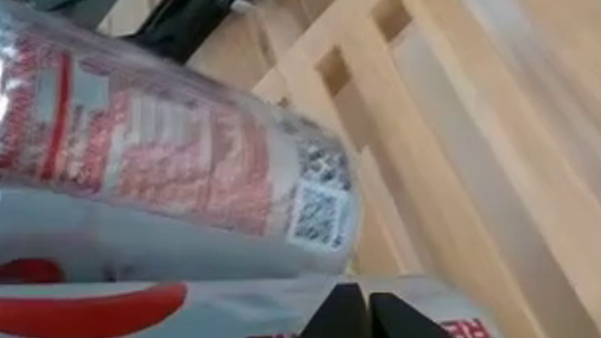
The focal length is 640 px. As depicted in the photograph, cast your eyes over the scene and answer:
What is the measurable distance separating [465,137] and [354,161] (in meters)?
0.036

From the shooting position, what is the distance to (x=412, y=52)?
0.641 feet

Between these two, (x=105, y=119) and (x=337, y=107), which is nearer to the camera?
(x=105, y=119)

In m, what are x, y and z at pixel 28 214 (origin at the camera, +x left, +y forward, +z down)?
(0.051, 0.120, 0.009)

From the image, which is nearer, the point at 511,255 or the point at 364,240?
the point at 511,255

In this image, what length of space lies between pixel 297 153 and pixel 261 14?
1.316 feet

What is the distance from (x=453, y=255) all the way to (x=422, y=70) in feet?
0.189

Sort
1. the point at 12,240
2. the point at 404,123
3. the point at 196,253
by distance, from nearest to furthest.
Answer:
the point at 12,240
the point at 196,253
the point at 404,123

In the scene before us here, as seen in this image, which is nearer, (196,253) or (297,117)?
(196,253)

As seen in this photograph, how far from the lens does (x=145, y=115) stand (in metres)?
0.137

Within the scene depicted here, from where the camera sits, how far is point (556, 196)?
5.91 inches

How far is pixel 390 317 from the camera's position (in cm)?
8.9

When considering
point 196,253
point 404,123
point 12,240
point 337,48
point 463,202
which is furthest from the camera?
point 337,48

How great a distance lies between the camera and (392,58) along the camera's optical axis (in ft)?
0.658

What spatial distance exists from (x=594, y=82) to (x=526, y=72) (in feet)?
0.061

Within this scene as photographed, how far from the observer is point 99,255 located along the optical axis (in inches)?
5.19

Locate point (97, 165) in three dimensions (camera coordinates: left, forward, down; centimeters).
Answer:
(4.0, 12.7, -0.1)

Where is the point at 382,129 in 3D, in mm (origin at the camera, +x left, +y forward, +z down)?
(-25, 195, -12)

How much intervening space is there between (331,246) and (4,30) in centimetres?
9.1

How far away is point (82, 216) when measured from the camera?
0.126 m

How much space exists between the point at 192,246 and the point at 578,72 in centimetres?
10.1

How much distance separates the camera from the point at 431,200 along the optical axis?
0.578 ft

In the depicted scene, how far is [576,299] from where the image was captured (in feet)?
0.464
